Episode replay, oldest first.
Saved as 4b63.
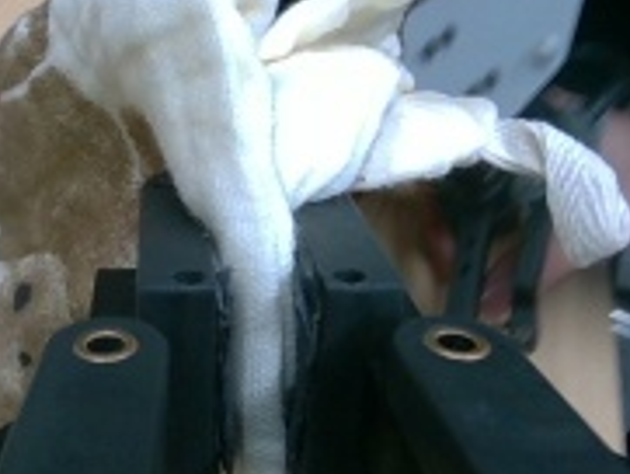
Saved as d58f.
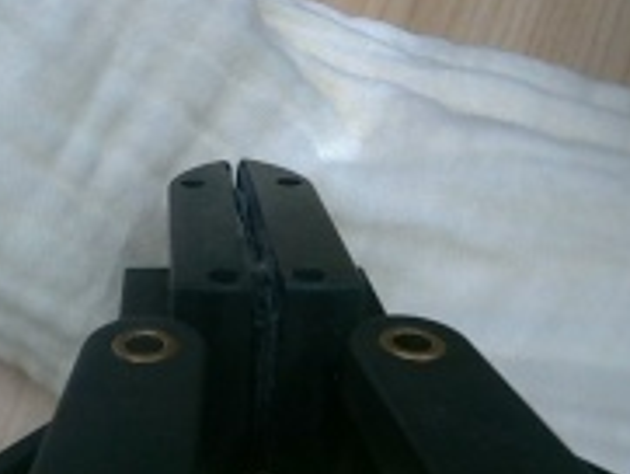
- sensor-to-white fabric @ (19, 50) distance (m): 0.095
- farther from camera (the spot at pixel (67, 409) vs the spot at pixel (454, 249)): spot at pixel (454, 249)
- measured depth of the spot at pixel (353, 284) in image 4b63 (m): 0.085
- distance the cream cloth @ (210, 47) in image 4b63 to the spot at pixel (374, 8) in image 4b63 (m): 0.045
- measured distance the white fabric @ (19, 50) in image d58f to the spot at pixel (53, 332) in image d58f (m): 0.038
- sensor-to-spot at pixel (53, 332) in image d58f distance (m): 0.093
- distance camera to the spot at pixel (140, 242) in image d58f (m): 0.096
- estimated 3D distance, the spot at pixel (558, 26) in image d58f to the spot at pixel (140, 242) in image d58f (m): 0.087
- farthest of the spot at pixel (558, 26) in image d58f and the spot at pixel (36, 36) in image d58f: spot at pixel (558, 26) in image d58f
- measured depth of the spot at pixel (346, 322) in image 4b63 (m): 0.085
